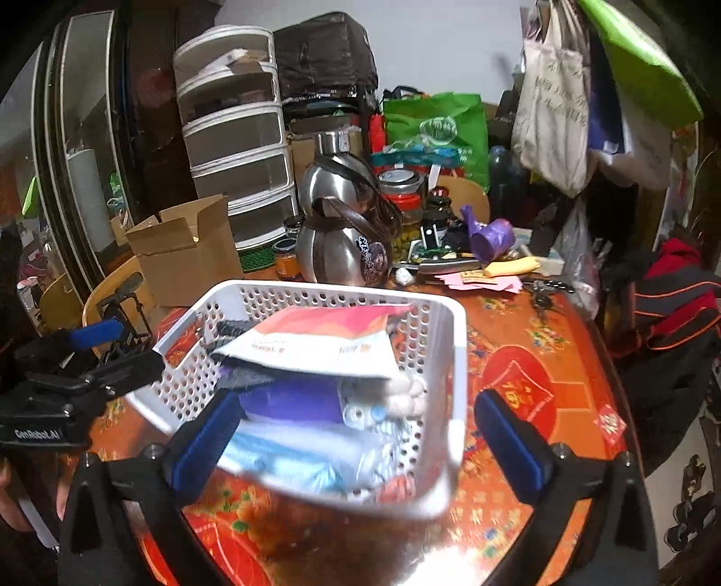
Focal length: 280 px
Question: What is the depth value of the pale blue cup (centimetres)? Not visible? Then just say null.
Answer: null

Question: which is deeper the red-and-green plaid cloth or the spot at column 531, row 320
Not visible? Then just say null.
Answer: null

